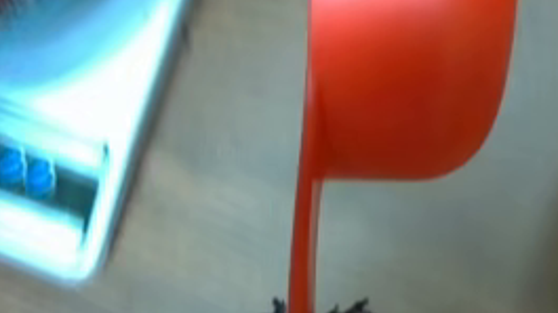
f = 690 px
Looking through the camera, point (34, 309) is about 0.326 m away.
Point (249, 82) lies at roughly 0.306 m from the camera.
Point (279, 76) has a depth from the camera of 0.304 m.
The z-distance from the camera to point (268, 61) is 0.304 m.
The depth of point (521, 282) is 0.286 m.
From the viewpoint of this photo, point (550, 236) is 0.283 m away.
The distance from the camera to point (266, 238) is 0.306 m.
